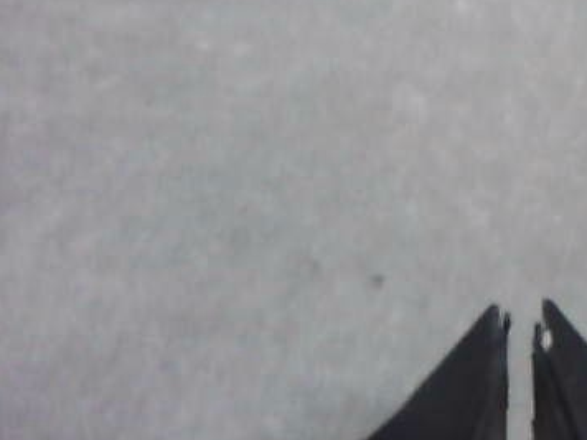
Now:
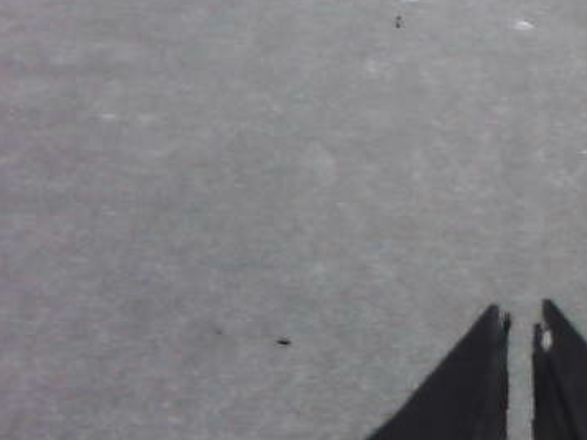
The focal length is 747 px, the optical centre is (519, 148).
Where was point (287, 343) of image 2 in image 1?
[382, 282]
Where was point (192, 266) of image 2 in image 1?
[287, 198]
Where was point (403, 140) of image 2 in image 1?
[494, 82]
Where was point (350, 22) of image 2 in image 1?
out of view
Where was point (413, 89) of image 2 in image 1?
[503, 30]
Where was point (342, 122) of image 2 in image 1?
[432, 61]
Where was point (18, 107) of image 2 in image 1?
[117, 32]
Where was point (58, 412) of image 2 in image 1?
[160, 336]
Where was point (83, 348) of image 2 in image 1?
[183, 274]
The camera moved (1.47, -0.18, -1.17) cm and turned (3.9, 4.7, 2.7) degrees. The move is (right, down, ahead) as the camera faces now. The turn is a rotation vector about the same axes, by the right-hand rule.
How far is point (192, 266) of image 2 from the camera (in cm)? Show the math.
Match in image 1: (287, 198)
Lens distortion: small
Without the rotation = (287, 198) rotated by (-3.9, -4.7, -2.7) degrees = (220, 264)
Disparity in x = 220 - 192 = 28 px
Pixels from centre = 220 - 519 = -299 px
Depth = (focal length * move right - pixels from centre * move ahead) / disparity = (747 * 1.47 - (-299) * (-1.17)) / 28 = (1098.09 - 349.83) / 28 = 748.26 / 28 = 26.7 cm
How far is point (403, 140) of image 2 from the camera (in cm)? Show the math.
Match in image 1: (494, 82)
Lens distortion: small
Without the rotation = (494, 82) rotated by (-3.9, -4.7, -2.7) degrees = (431, 135)
Disparity in x = 431 - 403 = 28 px
Pixels from centre = 431 - 519 = -88 px
Depth = (focal length * move right - pixels from centre * move ahead) / disparity = (747 * 1.47 - (-88) * (-1.17)) / 28 = (1098.09 - 102.96) / 28 = 995.13 / 28 = 35.5 cm
